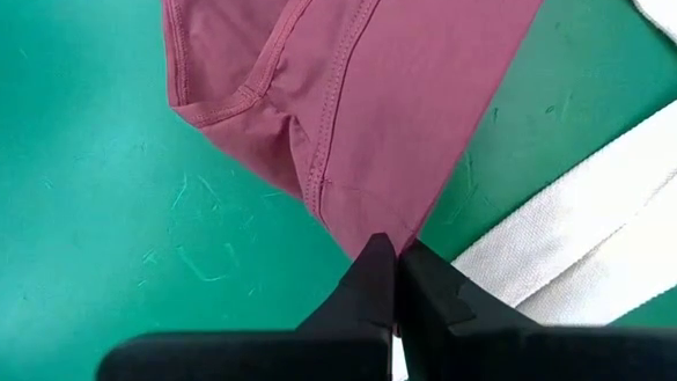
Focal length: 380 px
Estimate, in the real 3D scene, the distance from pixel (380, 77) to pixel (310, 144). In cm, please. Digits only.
3.4

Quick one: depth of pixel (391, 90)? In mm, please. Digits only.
119

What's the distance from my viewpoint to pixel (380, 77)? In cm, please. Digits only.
12.2

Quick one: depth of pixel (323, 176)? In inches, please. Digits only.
5.2

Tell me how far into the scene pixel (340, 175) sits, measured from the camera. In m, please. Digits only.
0.129

